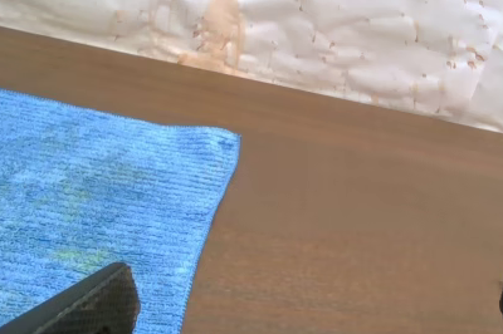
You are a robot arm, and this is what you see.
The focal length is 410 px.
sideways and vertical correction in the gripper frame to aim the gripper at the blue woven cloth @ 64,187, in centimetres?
21.6 left and 11.3 down
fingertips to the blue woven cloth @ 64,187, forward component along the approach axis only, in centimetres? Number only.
19.7
